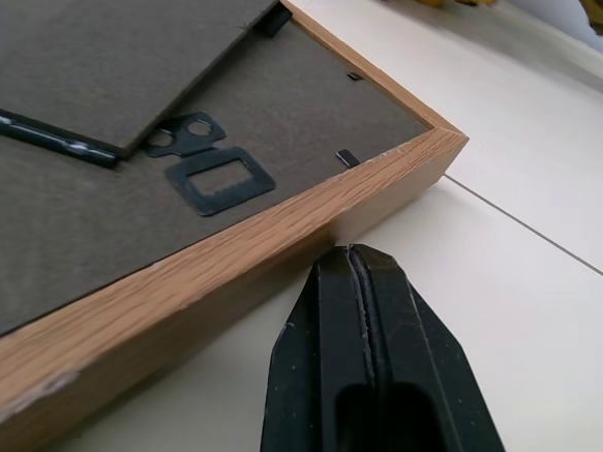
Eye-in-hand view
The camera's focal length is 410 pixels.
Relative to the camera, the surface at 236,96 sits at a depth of 121mm.
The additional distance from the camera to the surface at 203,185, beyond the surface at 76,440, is 23mm.
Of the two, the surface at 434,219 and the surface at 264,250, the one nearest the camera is the surface at 264,250.
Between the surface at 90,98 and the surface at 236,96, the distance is 42mm.
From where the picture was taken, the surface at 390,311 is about 65mm away.
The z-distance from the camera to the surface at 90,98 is 92mm.
